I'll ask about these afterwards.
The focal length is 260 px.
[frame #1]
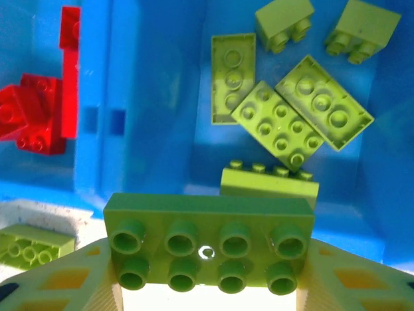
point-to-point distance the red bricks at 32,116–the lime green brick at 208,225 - 18.4cm
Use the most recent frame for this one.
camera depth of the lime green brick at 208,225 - 7.6cm
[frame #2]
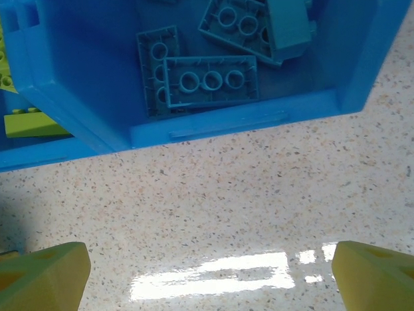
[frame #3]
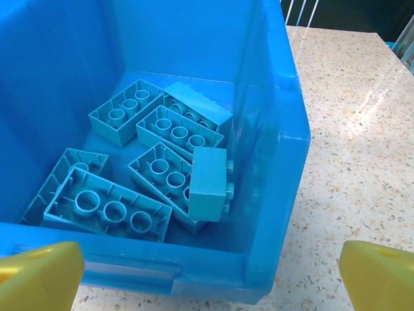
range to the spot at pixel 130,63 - 27.3cm
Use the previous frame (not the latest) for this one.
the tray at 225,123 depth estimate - 15.9cm
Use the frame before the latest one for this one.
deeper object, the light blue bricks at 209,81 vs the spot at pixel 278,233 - the spot at pixel 278,233
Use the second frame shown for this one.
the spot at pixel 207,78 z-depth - 17.8cm
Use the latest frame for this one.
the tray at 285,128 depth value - 8.9cm
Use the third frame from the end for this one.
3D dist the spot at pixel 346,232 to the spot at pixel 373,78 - 11.3cm
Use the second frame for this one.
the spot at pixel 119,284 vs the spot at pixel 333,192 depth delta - 4.7cm
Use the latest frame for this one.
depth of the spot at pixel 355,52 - 37.8cm
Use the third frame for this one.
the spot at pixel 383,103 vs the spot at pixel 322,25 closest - the spot at pixel 383,103
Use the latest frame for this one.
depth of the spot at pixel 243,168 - 14.8cm
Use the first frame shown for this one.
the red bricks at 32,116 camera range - 19.5cm
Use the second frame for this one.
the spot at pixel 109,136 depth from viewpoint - 15.2cm
